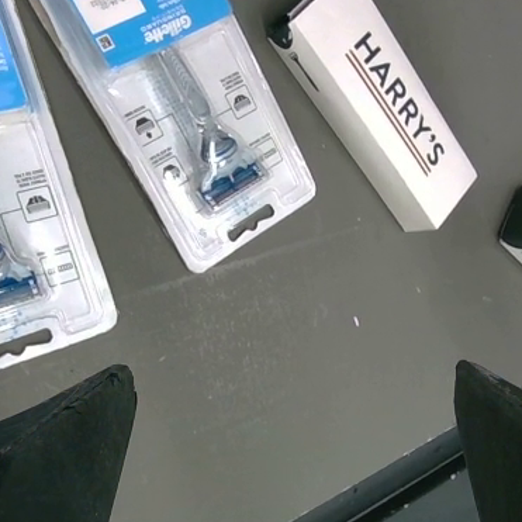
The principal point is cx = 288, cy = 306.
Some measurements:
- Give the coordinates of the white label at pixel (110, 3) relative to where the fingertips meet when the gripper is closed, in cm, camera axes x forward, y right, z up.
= (12.3, -9.0, 17.0)
